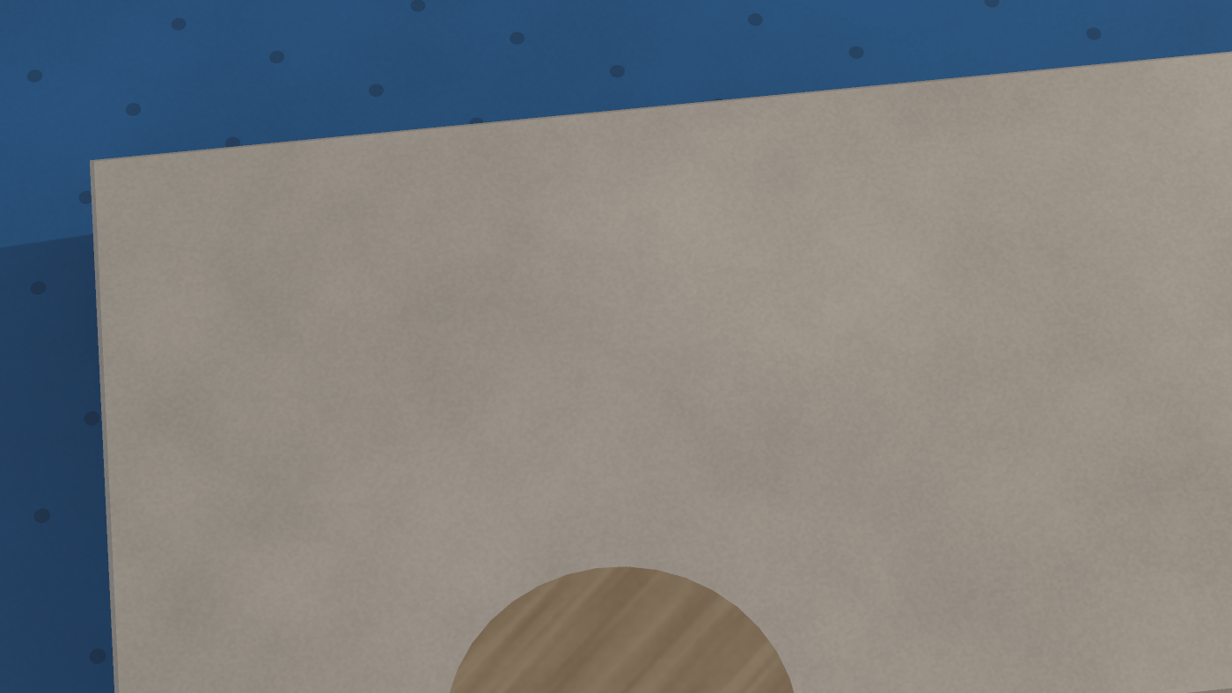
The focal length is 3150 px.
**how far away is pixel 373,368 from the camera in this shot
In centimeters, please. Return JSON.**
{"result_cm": 51.1}

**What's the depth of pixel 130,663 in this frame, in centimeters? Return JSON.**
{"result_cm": 48.7}

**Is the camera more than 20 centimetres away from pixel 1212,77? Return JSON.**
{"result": true}

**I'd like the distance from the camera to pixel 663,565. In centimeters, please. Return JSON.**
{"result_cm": 49.6}

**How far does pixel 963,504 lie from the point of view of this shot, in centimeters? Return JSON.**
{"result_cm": 50.1}

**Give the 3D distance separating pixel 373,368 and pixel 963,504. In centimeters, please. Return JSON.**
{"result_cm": 9.7}

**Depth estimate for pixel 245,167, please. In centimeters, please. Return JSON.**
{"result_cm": 52.8}

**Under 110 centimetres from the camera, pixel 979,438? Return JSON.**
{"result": true}

